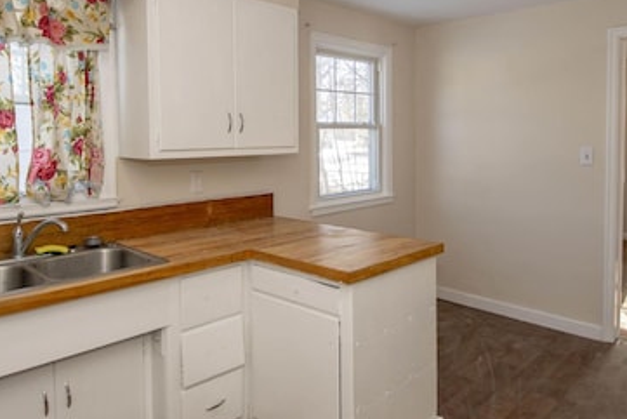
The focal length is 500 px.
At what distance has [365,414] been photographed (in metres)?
2.02

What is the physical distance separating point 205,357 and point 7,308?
815mm

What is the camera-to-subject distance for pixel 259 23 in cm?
263

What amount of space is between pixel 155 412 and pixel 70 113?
135 centimetres

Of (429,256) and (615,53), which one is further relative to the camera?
(615,53)

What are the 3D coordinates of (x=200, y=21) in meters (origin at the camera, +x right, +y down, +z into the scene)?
(-0.55, -0.92, 2.41)

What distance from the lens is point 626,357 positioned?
3211 mm

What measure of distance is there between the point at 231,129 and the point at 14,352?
135 centimetres

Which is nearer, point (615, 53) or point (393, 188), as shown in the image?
point (615, 53)

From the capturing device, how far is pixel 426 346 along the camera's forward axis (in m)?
2.29

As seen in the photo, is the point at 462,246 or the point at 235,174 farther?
the point at 462,246

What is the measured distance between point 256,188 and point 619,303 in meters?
2.61

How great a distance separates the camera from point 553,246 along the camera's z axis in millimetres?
3659

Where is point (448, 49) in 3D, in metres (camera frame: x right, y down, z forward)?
(1.12, -1.33, 4.04)

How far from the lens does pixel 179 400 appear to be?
7.08ft

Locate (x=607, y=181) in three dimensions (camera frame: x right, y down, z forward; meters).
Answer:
(1.98, -0.19, 3.33)

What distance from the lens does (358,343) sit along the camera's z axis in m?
1.96

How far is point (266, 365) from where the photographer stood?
2290mm

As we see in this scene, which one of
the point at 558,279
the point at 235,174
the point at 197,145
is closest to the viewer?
the point at 197,145

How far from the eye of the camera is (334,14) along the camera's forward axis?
351 cm

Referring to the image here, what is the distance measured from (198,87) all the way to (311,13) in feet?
4.34

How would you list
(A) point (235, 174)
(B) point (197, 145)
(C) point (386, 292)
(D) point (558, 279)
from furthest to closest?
(D) point (558, 279) > (A) point (235, 174) > (B) point (197, 145) > (C) point (386, 292)

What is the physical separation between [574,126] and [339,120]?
1.66 meters
